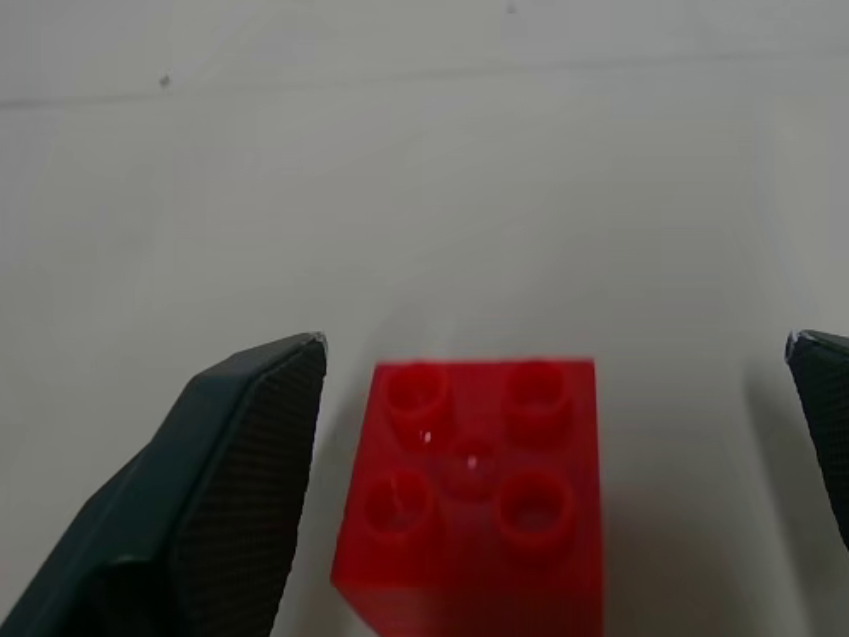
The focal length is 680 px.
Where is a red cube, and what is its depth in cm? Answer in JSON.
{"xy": [482, 502], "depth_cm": 7.7}
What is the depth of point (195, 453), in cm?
6.4
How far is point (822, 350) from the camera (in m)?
0.087
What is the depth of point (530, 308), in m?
0.133
